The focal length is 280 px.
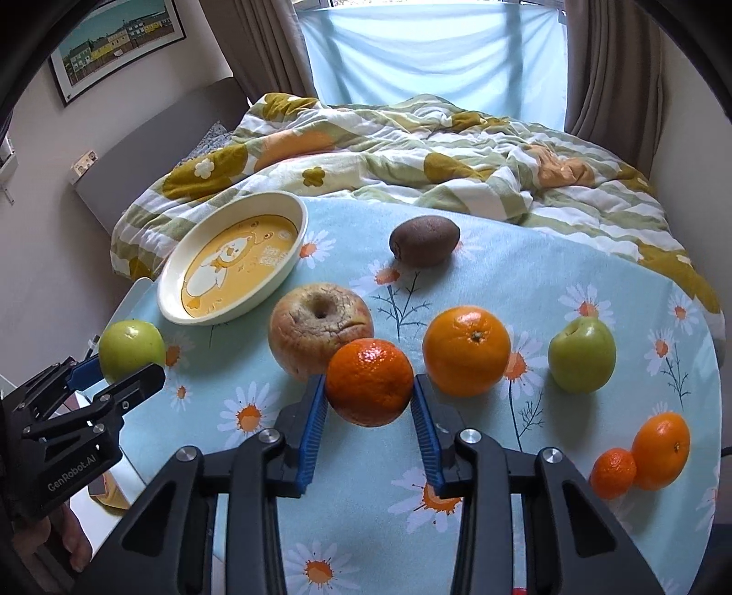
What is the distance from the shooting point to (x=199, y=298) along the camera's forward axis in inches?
11.10

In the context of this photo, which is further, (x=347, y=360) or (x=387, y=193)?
(x=387, y=193)

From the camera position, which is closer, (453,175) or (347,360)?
(347,360)

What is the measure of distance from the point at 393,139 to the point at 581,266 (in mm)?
737

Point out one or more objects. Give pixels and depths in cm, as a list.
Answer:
- wrinkled apple (320, 330): 16.3 cm
- big orange (466, 350): 15.4 cm
- small mandarin (369, 380): 10.6 cm
- kiwi (424, 240): 22.9 cm

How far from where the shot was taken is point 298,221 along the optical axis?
29.5cm

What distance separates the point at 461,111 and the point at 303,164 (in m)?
0.709

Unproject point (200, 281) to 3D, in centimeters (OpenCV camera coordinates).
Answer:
(-20.2, -3.8, 29.7)

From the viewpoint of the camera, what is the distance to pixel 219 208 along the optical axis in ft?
1.087

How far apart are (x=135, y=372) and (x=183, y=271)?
0.231 m

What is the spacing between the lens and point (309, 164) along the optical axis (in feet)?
2.327

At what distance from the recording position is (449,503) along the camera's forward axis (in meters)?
0.144

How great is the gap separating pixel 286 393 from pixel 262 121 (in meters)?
1.133

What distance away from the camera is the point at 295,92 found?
1.137m

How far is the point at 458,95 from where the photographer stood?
1.024 meters

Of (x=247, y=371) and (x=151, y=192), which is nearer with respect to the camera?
(x=247, y=371)

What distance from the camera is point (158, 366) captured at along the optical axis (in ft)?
0.451

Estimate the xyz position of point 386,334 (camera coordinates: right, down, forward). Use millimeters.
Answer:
(16, 17, 223)
